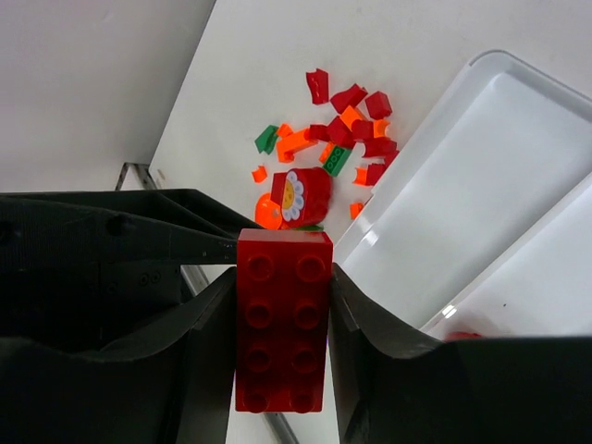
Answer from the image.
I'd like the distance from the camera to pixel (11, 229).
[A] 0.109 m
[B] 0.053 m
A
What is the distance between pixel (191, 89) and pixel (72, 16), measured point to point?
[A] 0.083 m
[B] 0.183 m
B
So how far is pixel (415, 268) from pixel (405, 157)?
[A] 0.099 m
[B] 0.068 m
A
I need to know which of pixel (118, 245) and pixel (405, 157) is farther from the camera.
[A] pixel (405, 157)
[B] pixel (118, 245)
A
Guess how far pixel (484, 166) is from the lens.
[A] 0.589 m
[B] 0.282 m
B
